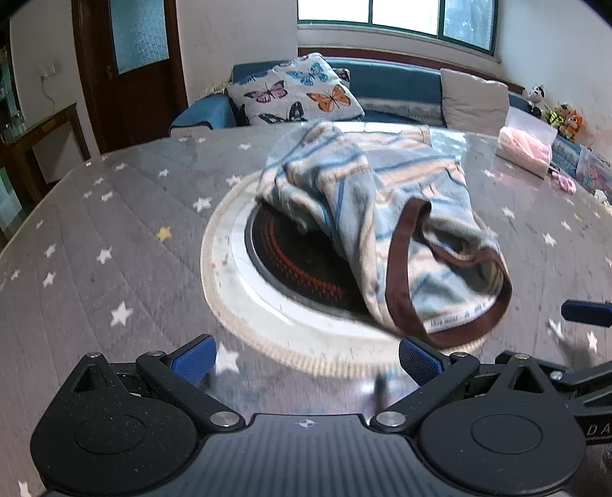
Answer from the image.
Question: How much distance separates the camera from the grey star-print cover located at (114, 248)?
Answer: 10.5 in

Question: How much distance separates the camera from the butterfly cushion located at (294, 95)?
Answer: 50.1 in

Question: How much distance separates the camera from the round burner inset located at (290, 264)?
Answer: 9.7 in

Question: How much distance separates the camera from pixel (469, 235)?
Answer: 9.2 in

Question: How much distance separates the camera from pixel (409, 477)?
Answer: 1.7 in

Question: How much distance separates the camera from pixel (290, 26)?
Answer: 52.6 in

